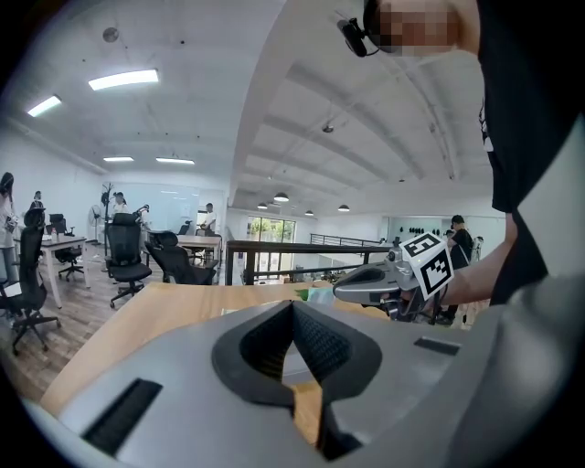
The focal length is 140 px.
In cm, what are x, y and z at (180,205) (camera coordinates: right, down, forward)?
(-423.7, -112.6, 435.0)

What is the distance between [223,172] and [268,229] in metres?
3.24

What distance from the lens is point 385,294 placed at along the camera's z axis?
18.1 cm

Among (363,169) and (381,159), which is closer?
(381,159)

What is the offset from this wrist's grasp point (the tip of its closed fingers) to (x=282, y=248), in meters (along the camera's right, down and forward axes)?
(-0.082, 0.051, 0.955)

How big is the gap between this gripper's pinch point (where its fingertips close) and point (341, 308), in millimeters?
694

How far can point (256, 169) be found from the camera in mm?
5457

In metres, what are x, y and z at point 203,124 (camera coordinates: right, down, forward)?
(-2.520, -3.127, 2.893)

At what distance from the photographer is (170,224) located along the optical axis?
415.2cm

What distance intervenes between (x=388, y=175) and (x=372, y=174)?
2.725ft

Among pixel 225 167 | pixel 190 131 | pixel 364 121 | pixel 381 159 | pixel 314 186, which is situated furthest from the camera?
pixel 314 186

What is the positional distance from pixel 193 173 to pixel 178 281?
5.24m

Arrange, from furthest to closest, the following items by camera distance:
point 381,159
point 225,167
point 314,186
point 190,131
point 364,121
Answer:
point 314,186 → point 225,167 → point 381,159 → point 190,131 → point 364,121

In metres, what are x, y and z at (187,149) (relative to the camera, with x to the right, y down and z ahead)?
(-3.913, -3.206, 3.957)

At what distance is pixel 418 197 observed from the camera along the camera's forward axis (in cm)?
462.5

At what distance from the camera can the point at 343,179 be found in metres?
5.87

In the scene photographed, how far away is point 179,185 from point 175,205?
0.81 m

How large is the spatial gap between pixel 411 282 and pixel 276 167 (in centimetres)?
593.1

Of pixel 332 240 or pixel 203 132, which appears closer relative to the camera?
pixel 203 132

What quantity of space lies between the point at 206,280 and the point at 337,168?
577.5cm

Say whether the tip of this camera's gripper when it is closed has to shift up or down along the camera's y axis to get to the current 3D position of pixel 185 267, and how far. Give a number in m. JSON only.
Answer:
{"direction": "down", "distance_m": 0.257}

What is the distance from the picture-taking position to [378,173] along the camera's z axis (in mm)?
4917

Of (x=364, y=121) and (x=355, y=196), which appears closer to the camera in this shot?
(x=364, y=121)

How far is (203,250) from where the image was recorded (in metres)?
3.77

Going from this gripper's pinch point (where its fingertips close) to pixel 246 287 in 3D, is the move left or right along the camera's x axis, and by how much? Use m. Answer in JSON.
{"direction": "left", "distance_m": 0.294}

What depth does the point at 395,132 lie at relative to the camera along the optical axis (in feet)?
8.36

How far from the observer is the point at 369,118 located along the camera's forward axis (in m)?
2.33
